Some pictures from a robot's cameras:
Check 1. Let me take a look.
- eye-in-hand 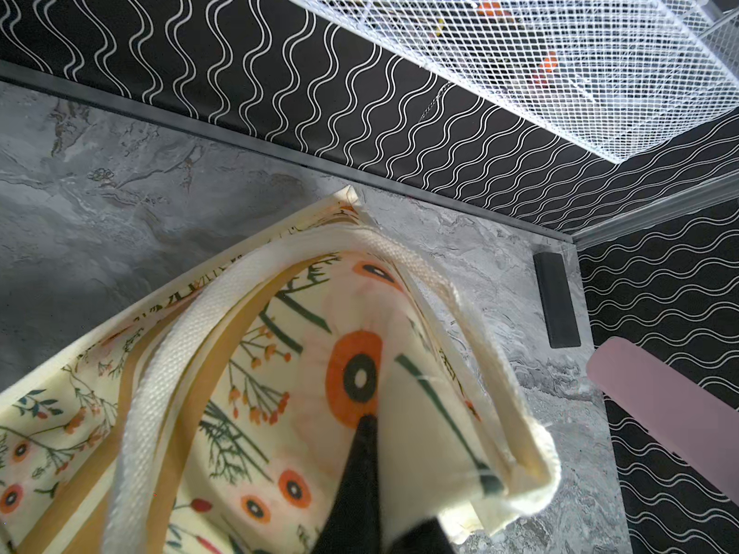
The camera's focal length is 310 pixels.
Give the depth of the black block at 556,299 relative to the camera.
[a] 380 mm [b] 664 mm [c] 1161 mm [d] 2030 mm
[b] 664 mm
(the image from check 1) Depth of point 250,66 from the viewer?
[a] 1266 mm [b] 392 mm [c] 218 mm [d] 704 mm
[b] 392 mm
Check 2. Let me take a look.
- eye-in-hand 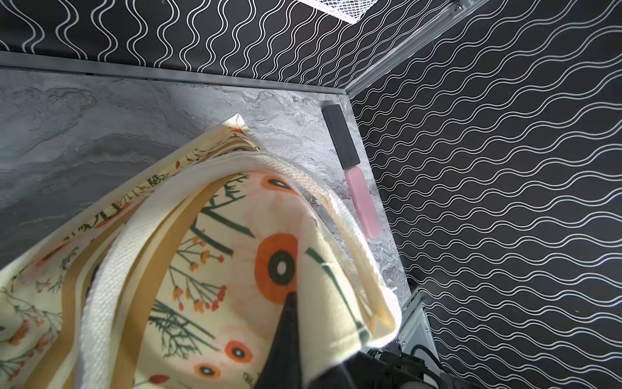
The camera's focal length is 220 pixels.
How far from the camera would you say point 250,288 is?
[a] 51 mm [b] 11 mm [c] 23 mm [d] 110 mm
[d] 110 mm
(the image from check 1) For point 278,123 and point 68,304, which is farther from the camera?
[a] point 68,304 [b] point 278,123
[b] point 278,123
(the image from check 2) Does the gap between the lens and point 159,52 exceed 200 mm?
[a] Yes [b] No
[a] Yes
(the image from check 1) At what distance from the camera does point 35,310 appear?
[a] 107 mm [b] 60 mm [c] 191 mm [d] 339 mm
[d] 339 mm
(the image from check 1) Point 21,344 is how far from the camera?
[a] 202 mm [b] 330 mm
[b] 330 mm
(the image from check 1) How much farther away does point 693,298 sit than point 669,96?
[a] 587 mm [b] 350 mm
[b] 350 mm
